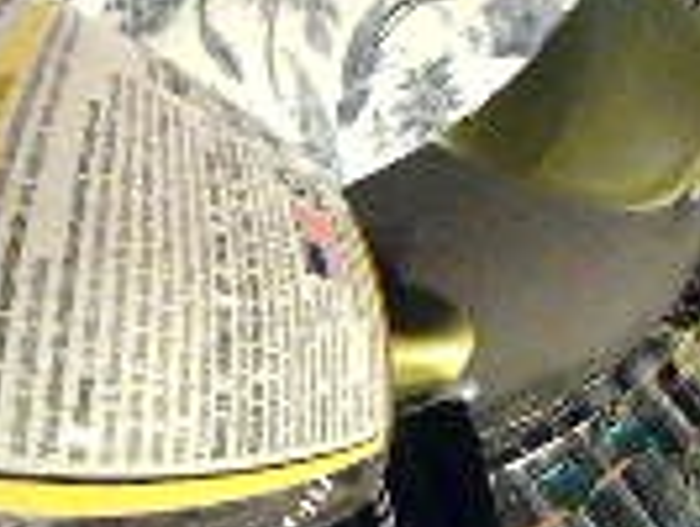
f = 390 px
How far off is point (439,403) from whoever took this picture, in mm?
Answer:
About 1379 mm.
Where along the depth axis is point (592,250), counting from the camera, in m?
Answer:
About 2.348 m.
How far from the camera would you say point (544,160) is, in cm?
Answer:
About 69.9 cm.
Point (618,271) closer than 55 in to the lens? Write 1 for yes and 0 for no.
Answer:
0
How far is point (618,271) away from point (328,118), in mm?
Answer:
About 3195 mm.
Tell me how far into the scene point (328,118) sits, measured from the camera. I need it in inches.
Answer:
About 12.0 in.
